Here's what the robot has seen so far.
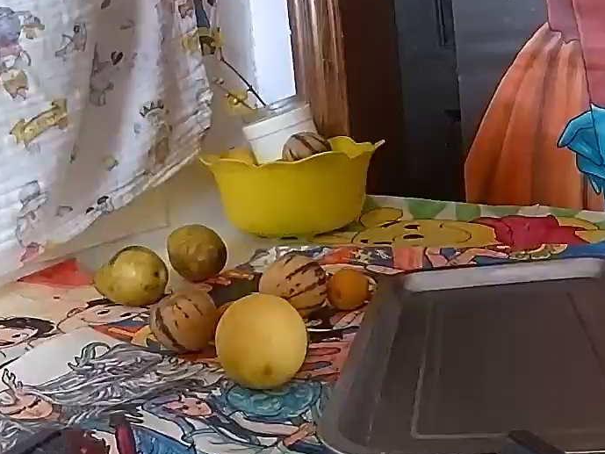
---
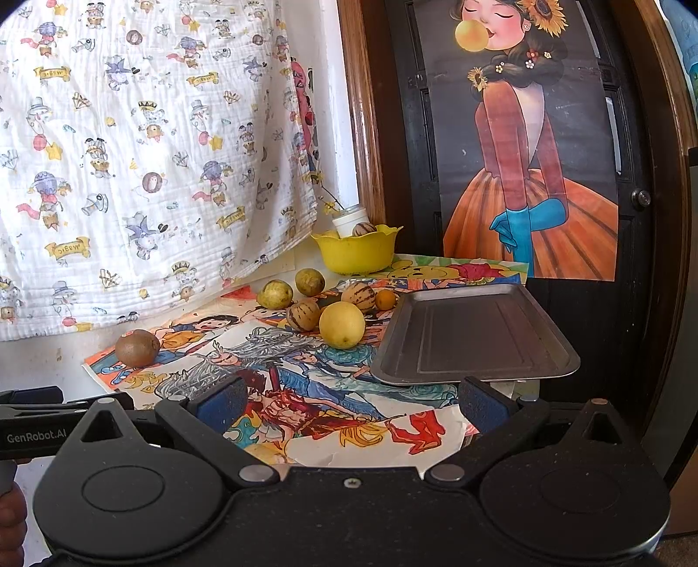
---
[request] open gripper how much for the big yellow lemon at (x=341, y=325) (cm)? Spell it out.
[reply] five centimetres
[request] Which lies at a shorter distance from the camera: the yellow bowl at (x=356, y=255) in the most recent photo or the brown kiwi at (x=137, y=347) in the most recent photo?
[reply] the brown kiwi
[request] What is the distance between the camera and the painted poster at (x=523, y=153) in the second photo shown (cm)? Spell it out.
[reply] eighty-two centimetres
